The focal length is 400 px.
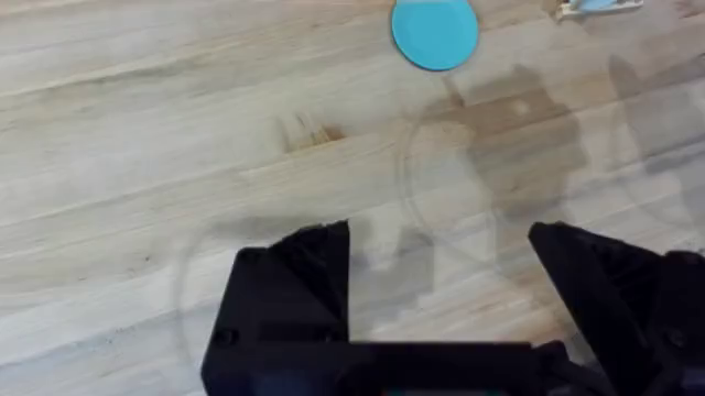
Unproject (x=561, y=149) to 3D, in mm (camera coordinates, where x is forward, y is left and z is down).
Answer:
(532, -281, -70)

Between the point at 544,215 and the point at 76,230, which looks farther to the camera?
the point at 544,215

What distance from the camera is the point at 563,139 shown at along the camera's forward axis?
534mm

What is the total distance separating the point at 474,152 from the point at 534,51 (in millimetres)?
169

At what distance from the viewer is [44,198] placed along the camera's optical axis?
16.96 inches

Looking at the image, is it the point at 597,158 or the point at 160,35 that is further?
the point at 597,158

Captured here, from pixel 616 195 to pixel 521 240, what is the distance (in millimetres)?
153

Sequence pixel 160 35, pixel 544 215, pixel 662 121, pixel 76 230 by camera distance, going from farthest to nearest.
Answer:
pixel 662 121
pixel 544 215
pixel 160 35
pixel 76 230

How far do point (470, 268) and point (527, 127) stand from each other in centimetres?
20.2

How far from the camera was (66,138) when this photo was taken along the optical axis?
44.0 centimetres

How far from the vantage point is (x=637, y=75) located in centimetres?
56.2

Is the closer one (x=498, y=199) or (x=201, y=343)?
(x=201, y=343)

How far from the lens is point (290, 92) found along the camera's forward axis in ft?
1.587

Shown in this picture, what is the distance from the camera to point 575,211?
1.726 feet

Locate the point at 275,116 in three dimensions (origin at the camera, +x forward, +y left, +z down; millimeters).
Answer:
(478, 87, -103)

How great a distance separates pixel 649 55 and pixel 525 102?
0.209 meters

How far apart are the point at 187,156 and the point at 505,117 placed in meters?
0.398

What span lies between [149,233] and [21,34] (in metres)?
0.262

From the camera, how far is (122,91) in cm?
45.4

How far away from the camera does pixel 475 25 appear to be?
522 mm

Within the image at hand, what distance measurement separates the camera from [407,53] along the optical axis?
505 mm

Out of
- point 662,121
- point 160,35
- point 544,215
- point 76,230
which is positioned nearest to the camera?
point 76,230

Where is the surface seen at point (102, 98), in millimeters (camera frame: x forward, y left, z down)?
(450, 277, -116)
